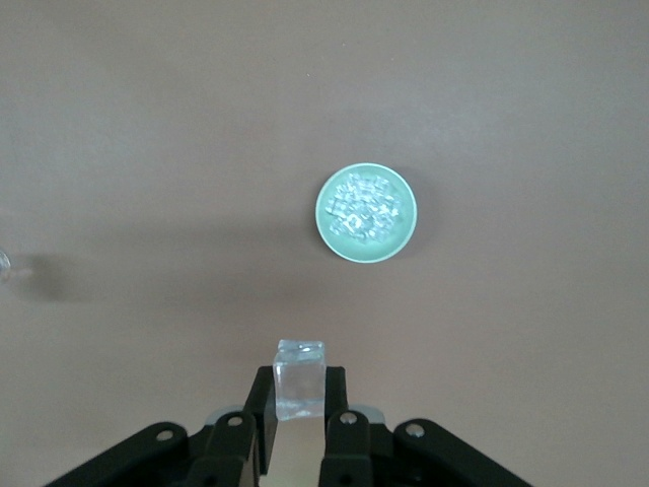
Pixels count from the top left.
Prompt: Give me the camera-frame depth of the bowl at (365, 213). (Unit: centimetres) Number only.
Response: 56.4

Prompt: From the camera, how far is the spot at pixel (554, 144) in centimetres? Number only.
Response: 54.1

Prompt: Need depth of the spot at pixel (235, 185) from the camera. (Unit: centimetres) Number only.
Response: 58.9

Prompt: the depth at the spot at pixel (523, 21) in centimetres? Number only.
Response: 51.4

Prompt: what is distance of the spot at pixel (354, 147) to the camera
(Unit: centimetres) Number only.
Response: 56.4

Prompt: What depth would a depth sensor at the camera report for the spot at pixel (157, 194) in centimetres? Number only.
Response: 60.1

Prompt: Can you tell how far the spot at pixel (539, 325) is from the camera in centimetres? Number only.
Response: 59.4

